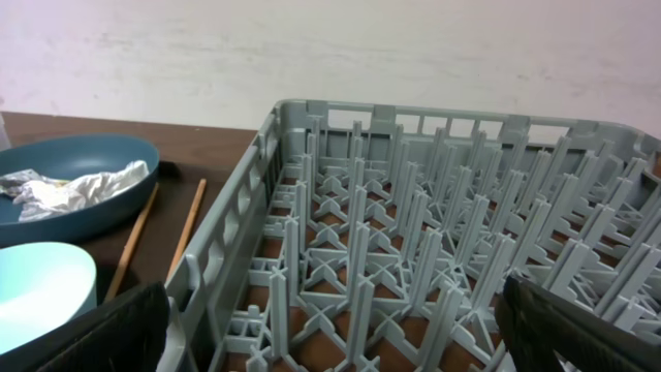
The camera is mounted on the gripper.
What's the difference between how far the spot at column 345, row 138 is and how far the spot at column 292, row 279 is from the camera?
Approximately 220 millimetres.
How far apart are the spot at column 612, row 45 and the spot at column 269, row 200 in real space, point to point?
Approximately 570 millimetres.
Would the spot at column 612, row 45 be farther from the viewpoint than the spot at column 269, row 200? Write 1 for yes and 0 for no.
1
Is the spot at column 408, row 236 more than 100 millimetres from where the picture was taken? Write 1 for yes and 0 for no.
1
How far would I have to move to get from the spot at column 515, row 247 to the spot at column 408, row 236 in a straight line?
Approximately 107 millimetres.
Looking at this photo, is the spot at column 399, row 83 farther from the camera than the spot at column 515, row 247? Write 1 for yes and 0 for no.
1
